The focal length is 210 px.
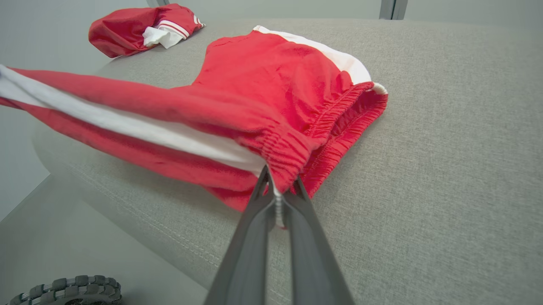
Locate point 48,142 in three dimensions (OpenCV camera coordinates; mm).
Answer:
(-405, -18, 363)

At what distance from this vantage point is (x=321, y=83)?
0.225 metres

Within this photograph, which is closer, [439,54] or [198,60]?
[439,54]

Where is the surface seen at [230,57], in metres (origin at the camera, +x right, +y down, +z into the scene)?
(-0.064, -0.150, 0.330)

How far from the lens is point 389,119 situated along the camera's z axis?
0.700 ft

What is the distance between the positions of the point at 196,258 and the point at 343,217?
14.4 cm

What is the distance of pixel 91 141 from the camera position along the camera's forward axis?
6.17 inches

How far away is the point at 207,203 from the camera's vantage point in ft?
0.703

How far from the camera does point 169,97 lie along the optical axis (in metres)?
0.119

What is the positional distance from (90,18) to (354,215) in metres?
1.053

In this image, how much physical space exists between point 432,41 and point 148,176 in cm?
42.6

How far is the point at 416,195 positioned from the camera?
0.169 m

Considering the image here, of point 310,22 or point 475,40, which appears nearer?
point 475,40

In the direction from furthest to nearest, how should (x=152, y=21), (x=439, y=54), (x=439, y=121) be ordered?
(x=152, y=21), (x=439, y=54), (x=439, y=121)

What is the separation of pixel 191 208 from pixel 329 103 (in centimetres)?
17.5

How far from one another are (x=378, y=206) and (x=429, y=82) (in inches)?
6.57

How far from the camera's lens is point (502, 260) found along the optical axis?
0.440ft

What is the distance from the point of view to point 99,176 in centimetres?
28.3

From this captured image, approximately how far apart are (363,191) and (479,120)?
0.138m

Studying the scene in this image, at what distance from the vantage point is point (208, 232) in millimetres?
203

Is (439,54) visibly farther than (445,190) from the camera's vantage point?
Yes

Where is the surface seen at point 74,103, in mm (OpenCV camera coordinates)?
(-140, -35, 143)

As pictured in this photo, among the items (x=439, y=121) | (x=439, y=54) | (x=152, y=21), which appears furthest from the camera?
(x=152, y=21)
